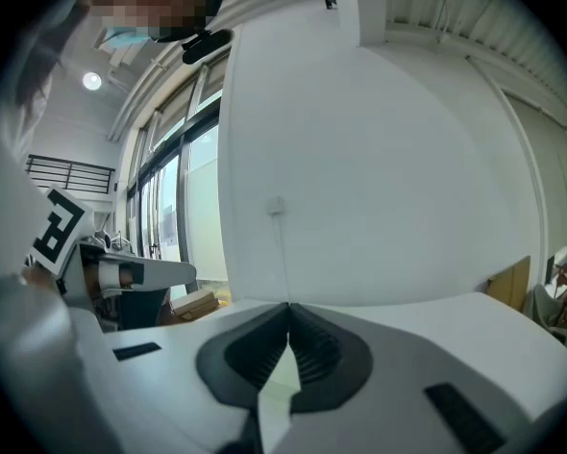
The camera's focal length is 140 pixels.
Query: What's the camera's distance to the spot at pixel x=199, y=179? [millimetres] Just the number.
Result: 1496
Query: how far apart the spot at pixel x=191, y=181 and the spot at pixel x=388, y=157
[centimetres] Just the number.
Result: 190.1
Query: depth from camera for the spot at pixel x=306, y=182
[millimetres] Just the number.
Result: 685
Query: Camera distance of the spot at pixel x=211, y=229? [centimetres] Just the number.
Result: 137.7
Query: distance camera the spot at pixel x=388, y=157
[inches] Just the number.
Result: 21.1
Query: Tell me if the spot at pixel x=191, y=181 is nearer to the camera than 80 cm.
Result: No
